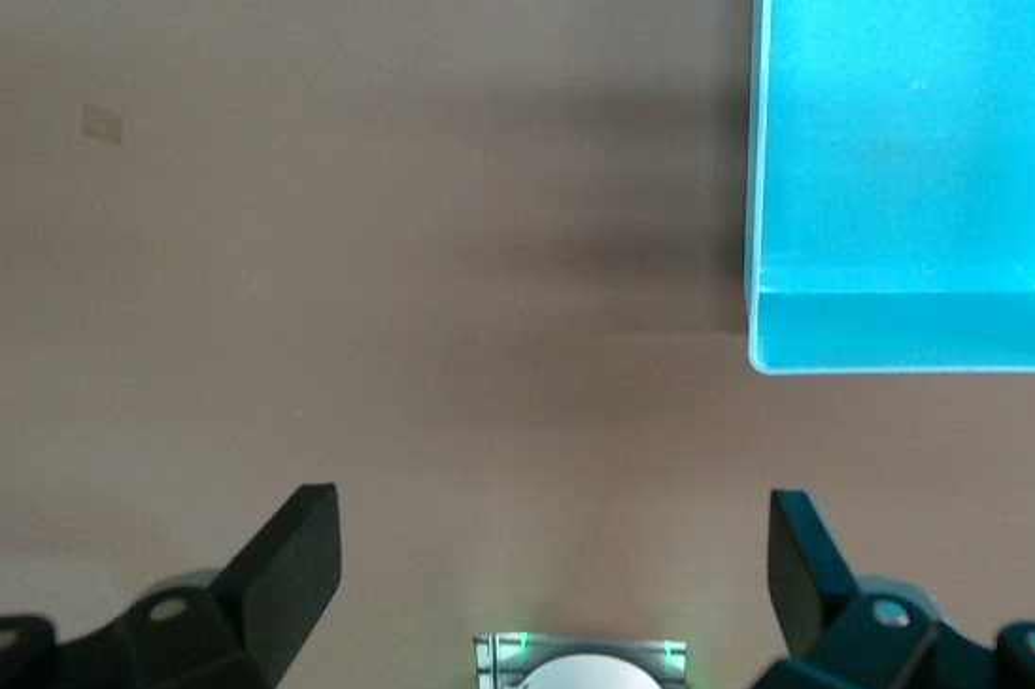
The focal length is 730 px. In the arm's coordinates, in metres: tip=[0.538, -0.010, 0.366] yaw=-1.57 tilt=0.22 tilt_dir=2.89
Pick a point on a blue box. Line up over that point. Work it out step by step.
Blue box: pixel (979, 55)
Where the gripper would land: (616, 161)
Error right in the picture ≈ 0.238 m
Error up in the picture ≈ 0.070 m
Picture right, in the arm's axes = (cos(yaw), sin(yaw)) = (cos(-1.57), sin(-1.57)) = (0.001, -1.000)
Picture up, in the arm's axes = (-sin(yaw), cos(yaw)) = (1.000, 0.001)
Move = error right × picture right + error up × picture up = 0.238 × (0.001, -1.000) + 0.070 × (1.000, 0.001) = (0.070, -0.238) m
Target = tip + move = (0.538, -0.010) + (0.070, -0.238) = (0.608, -0.248) m
Length of the move = √(0.070² + (-0.238)²) = 0.248 m
Lined up to begin with (within 0.02 m)? 0.248 ≥ 0.02, so no
